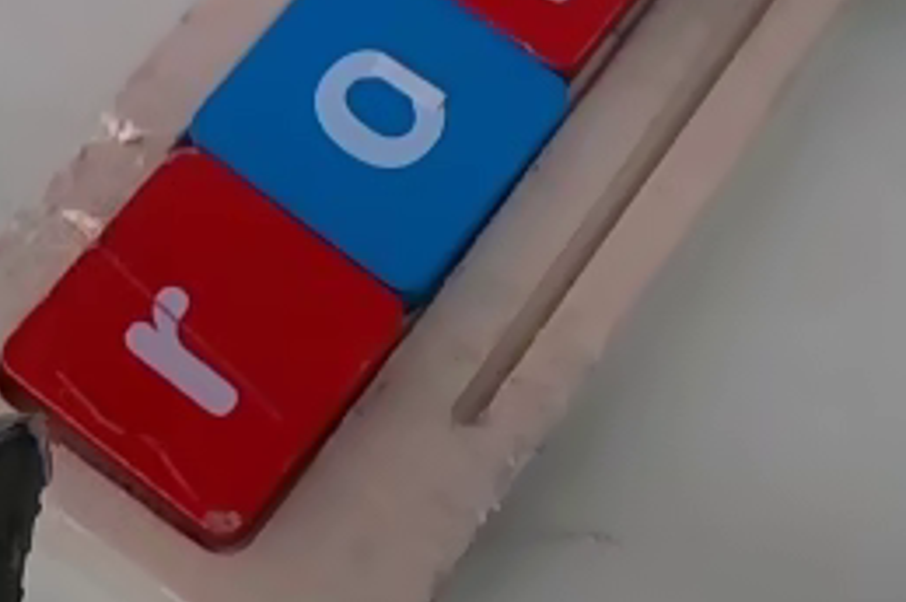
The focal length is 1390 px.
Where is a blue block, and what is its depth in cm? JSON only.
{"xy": [383, 110], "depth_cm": 14.8}
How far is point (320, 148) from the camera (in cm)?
14.6
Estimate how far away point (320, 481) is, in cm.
14.2
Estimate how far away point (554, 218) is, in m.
0.15
